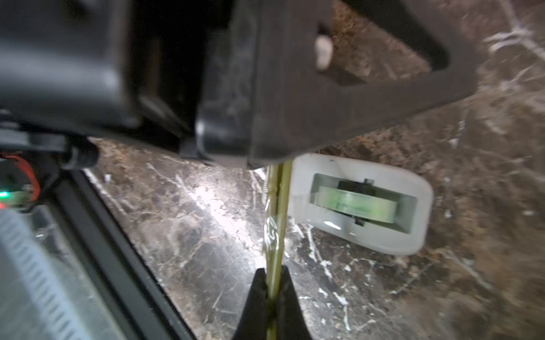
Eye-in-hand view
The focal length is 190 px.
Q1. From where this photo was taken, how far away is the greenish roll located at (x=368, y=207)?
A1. I'd estimate 12.2 centimetres.

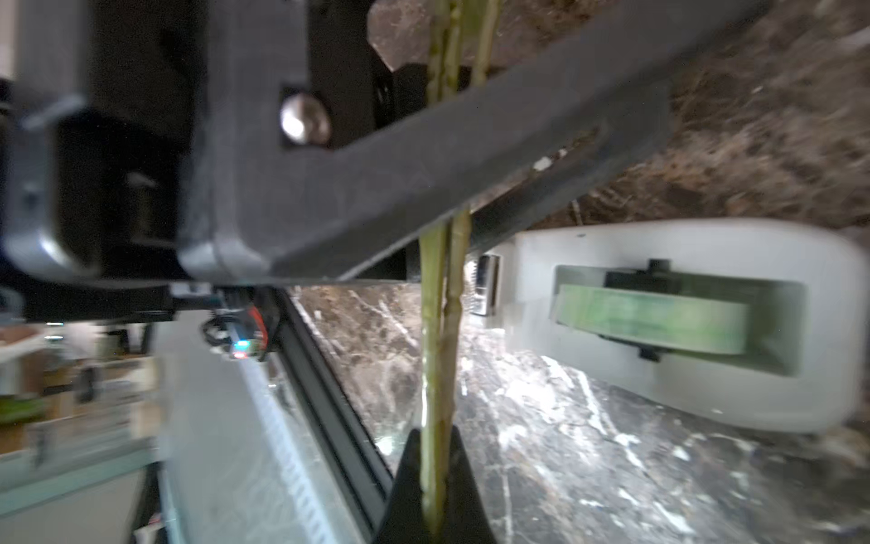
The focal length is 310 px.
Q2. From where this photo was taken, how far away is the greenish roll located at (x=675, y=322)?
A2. I'd estimate 8.7 centimetres.

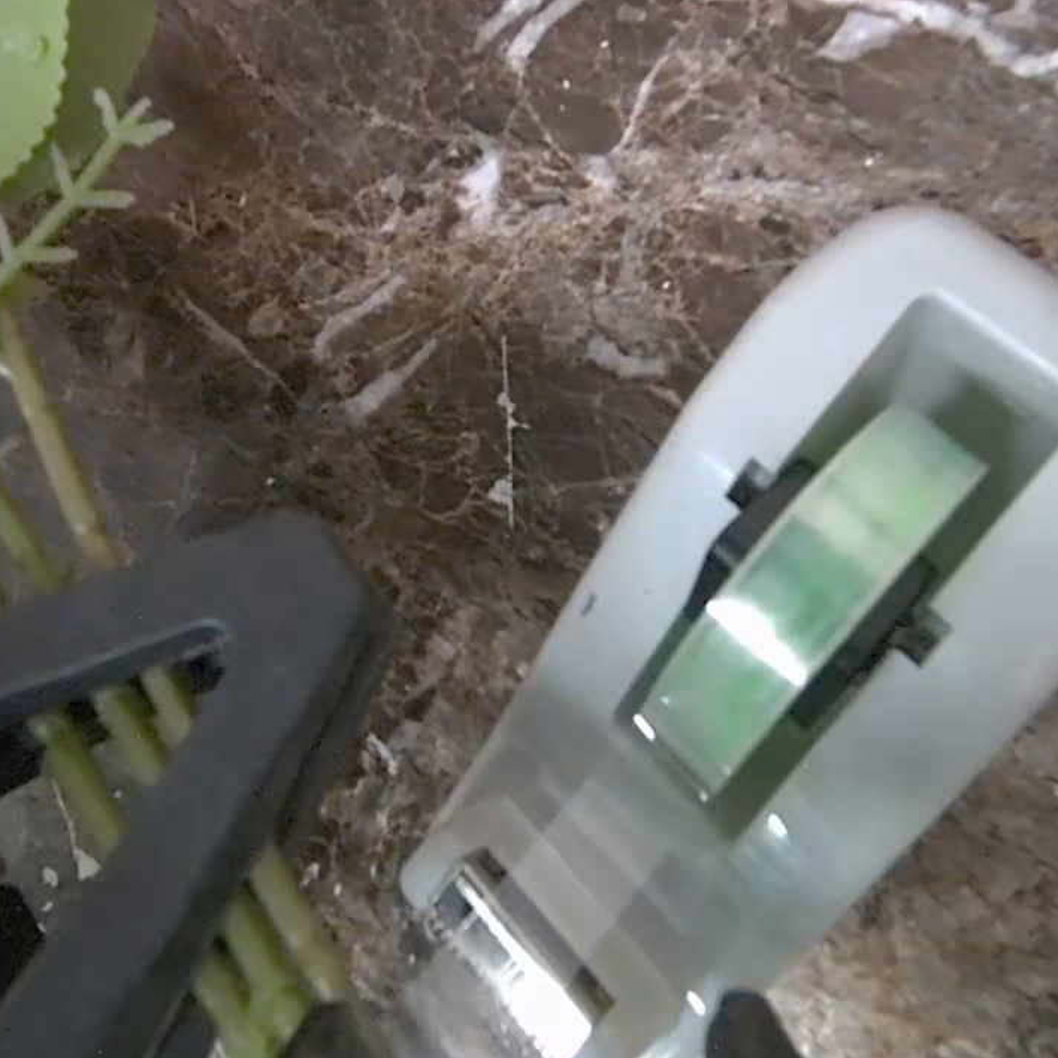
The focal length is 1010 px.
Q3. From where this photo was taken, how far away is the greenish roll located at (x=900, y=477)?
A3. I'd estimate 10.7 centimetres.

